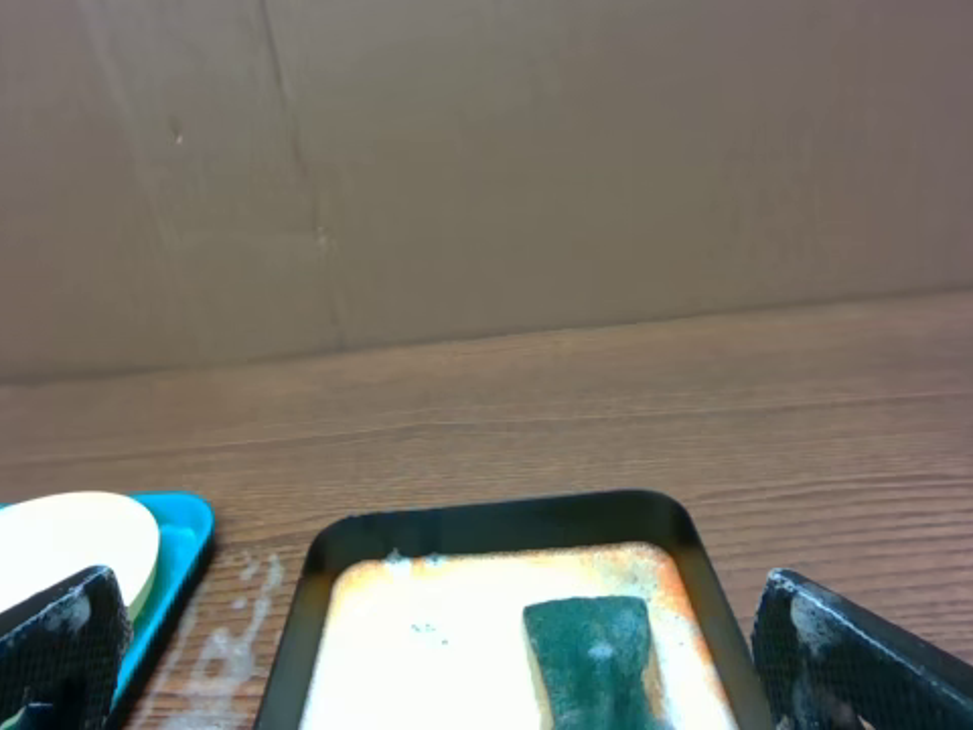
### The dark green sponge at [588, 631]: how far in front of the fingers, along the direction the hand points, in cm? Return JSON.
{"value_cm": 12.8}

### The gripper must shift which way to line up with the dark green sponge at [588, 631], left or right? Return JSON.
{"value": "right"}

